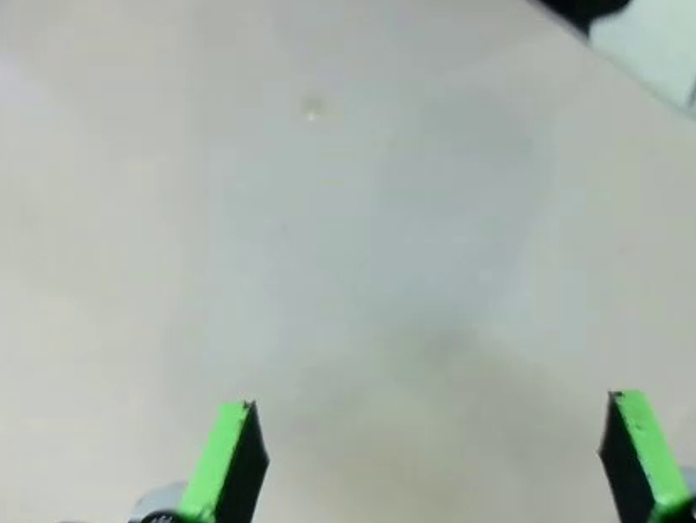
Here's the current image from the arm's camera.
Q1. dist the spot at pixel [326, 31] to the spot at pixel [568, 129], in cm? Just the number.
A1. 16.1

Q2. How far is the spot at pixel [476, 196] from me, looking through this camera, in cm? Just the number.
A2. 34.9

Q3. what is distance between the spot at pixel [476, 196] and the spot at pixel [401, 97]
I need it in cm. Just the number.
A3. 7.4

